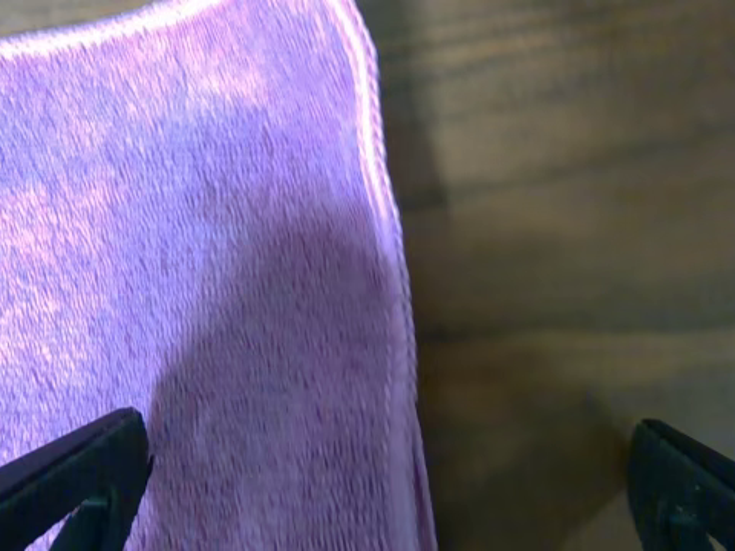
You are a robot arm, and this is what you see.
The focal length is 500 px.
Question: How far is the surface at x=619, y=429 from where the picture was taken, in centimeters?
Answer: The depth is 9.6 cm.

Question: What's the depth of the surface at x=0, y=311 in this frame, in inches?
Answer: The camera is 4.8 in from the surface at x=0, y=311.

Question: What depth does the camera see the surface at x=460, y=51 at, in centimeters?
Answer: Somewhere near 11.1 cm.

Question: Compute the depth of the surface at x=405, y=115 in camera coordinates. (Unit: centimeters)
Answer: The depth is 11.1 cm.

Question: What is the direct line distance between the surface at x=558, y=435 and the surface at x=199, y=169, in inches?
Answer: Best guess: 3.9 in.

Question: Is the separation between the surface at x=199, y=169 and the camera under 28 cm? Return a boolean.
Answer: True

